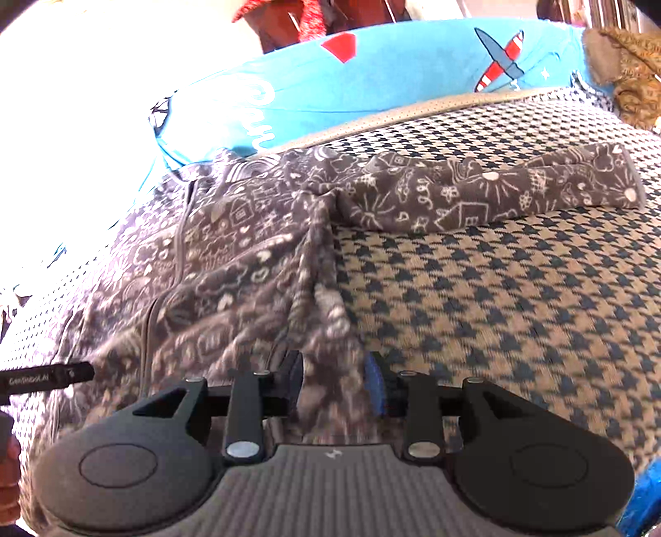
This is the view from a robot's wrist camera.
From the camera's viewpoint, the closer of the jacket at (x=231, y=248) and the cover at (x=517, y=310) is the cover.
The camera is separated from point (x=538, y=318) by 17cm.
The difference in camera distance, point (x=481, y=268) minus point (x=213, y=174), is -22cm.
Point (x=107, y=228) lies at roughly 48cm from the camera.
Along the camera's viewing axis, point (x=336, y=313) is 20cm out.
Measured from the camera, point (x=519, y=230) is 23cm away.
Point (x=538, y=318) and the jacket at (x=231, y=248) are 29cm apart.
